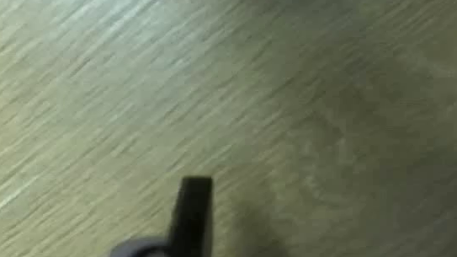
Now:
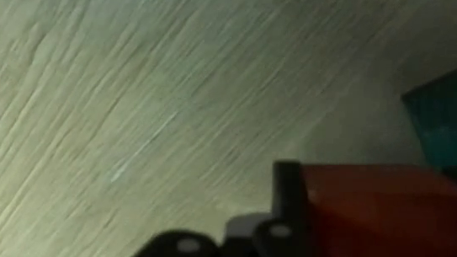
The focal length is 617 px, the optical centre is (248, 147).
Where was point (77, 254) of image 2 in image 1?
[205, 96]
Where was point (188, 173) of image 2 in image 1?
[375, 5]
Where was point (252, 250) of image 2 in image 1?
on the gripper
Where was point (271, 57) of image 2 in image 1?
out of view
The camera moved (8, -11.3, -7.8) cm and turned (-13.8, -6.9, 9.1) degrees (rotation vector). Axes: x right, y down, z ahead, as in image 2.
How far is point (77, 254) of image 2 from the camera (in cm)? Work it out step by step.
Match in image 1: (205, 96)
Lens distortion: small
With the camera's turn undone = (205, 96) rotated by (13.8, 6.9, -9.1) degrees = (259, -57)
Shift in y = -57 - 254 = -311 px
Pixels from centre = -57 - 147 = -204 px
Depth = (focal length * move down - pixels from centre * move ahead) / shift = (617 * (-11.3) - (-204) * (-7.8)) / (-311) = (-6972.1 - 1591.2) / (-311) = -8563.3 / (-311) = 27.5 cm
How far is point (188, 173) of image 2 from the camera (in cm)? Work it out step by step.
Match in image 1: (375, 5)
Lens distortion: small
With the camera's turn undone = (375, 5) rotated by (13.8, 6.9, -9.1) degrees = (431, -200)
Shift in y = -200 - 173 = -373 px
Pixels from centre = -200 - 147 = -347 px
Depth = (focal length * move down - pixels from centre * move ahead) / shift = (617 * (-11.3) - (-347) * (-7.8)) / (-373) = (-6972.1 - 2706.6) / (-373) = -9678.7 / (-373) = 25.9 cm
